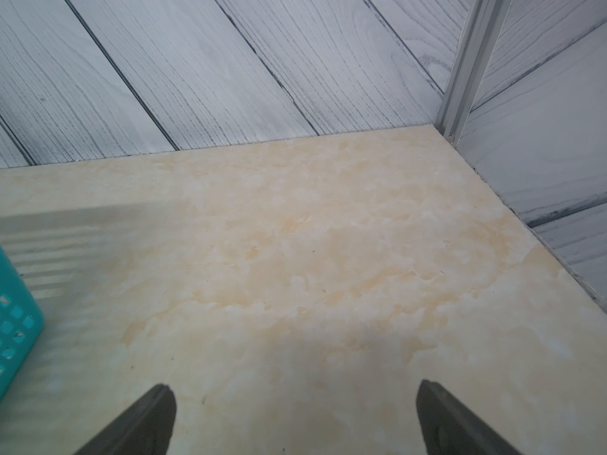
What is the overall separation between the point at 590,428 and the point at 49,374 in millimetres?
339

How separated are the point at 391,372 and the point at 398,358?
10 mm

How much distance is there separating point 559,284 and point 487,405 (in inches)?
4.68

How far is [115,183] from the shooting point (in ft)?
1.07

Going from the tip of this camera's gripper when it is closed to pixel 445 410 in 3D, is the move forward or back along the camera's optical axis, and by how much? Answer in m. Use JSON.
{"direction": "back", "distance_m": 0.020}

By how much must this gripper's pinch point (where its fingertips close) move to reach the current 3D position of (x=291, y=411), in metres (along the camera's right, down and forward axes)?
(-0.005, 0.049, 0.057)

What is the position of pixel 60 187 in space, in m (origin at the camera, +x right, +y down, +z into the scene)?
(-0.321, -0.048, 0.329)

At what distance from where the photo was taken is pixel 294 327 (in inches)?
7.29

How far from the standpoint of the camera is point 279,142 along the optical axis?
0.37 m

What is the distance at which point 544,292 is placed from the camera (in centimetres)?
19.7

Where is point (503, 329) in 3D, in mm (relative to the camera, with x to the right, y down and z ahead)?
(140, 67, 179)

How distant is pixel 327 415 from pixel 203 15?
41.2cm

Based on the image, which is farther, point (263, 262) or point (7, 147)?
point (7, 147)

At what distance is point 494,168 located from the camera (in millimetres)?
334

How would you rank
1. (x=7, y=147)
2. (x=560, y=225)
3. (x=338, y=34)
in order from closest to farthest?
1. (x=560, y=225)
2. (x=338, y=34)
3. (x=7, y=147)

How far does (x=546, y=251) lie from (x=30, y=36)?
0.61m

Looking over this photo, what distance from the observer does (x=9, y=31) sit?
318 millimetres

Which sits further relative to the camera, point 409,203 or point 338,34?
point 338,34

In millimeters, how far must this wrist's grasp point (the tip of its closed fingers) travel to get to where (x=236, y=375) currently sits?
91

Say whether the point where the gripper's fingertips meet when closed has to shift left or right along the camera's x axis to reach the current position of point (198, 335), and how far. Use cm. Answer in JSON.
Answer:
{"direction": "left", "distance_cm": 7.7}

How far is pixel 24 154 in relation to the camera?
0.41 meters

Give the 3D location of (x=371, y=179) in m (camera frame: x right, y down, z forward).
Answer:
(0.079, -0.051, 0.302)

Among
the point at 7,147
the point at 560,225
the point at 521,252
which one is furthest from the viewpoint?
the point at 7,147

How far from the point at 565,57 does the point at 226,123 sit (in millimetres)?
402

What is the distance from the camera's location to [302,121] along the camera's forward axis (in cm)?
40.1

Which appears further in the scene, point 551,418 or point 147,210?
point 147,210

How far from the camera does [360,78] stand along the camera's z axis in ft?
1.22
